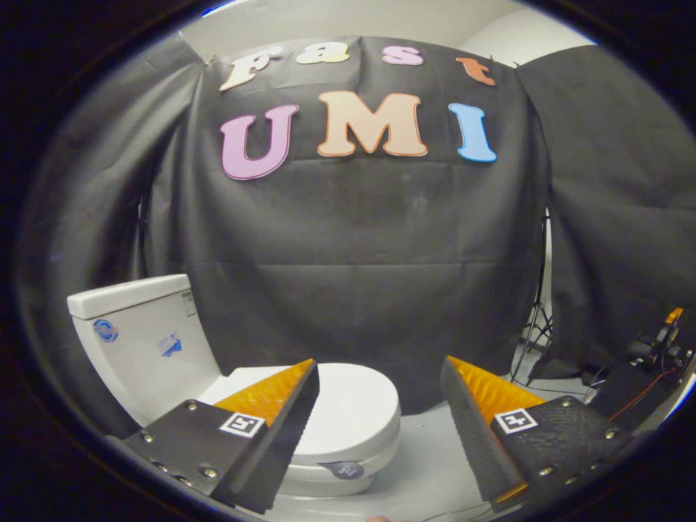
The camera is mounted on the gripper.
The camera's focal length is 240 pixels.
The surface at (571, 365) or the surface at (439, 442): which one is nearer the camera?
surface at (439, 442)
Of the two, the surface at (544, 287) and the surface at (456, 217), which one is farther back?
surface at (544, 287)
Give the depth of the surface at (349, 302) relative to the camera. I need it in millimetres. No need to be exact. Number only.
729
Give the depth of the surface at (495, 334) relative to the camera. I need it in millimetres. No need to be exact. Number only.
762
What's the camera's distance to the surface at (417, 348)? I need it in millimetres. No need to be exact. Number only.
726
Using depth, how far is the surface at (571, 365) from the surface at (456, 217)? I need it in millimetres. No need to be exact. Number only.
1015
